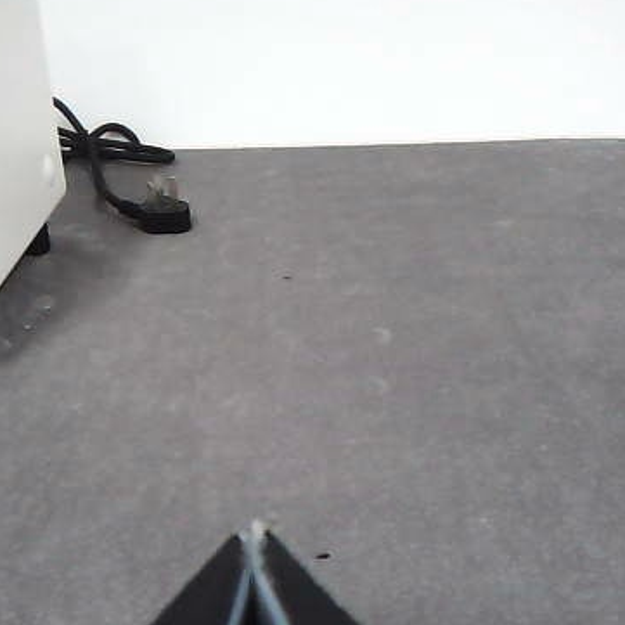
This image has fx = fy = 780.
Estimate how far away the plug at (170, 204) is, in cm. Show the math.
Actual size ≈ 3.3 cm
Opposite edges: (142, 204), (187, 204)
Size in the image = 187 − 142 = 45 px
Depth = focal length × actual size ÷ size in the image = 780 × 3.3 ÷ 45 = 57.2 cm
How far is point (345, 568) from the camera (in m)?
0.28
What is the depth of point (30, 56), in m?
0.45
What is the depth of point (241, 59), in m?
0.69
